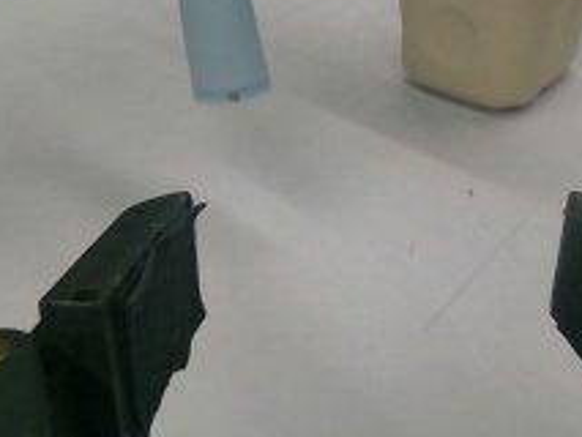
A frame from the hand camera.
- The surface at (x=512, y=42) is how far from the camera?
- 0.276m, roughly.
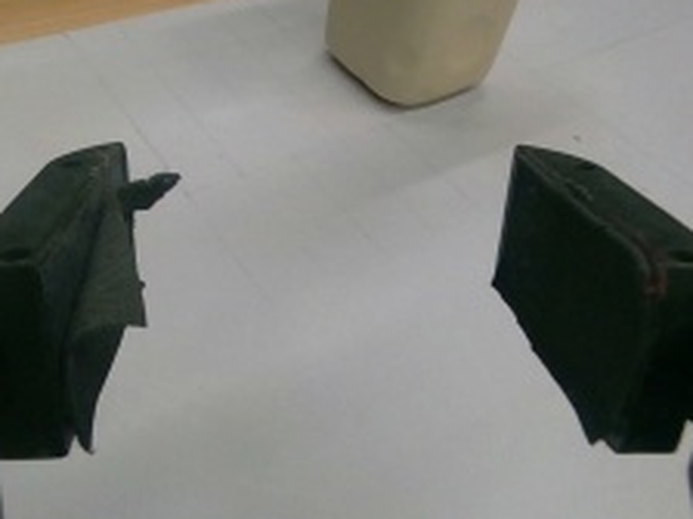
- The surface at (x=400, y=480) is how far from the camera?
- 0.237m, roughly.
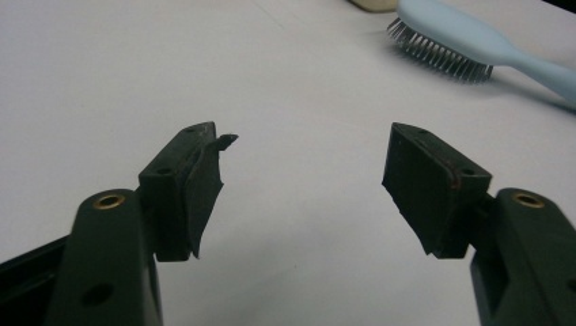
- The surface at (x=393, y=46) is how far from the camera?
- 0.320m, roughly.
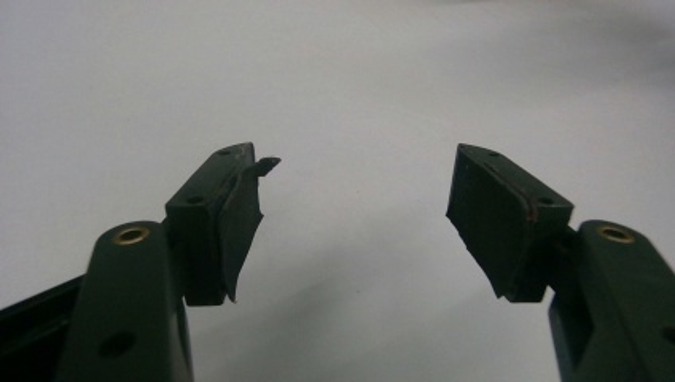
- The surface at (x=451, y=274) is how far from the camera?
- 0.143m, roughly.
